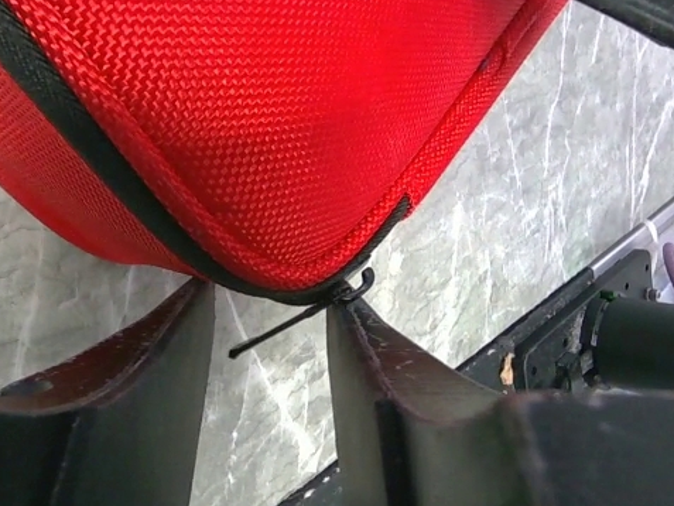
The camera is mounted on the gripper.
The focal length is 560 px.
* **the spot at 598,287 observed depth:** 40.7 cm
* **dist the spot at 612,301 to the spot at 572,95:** 14.4 cm
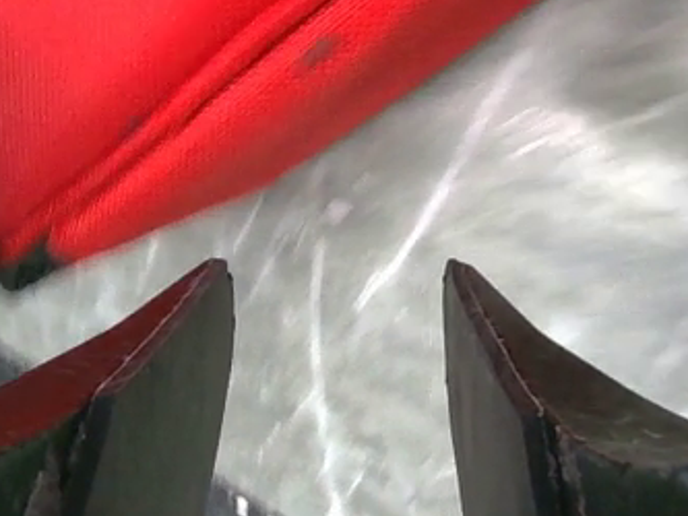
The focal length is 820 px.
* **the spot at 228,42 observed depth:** 14.6 cm
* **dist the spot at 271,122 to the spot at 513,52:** 8.0 cm
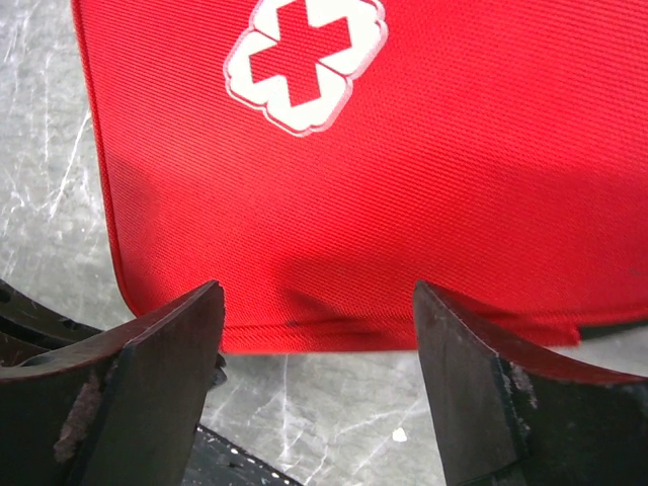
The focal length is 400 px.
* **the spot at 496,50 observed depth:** 14.0 cm
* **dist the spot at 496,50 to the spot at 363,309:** 11.0 cm
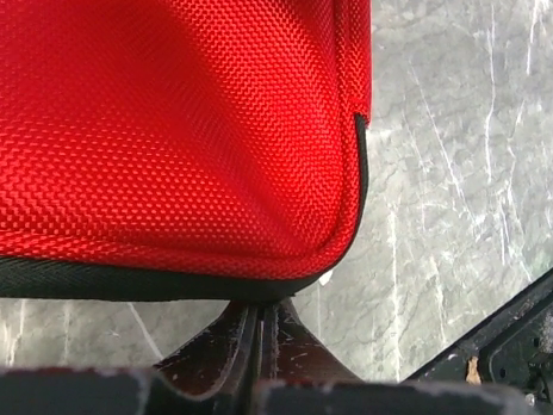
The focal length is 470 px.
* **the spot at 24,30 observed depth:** 10.1 cm
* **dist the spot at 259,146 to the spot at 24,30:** 5.7 cm
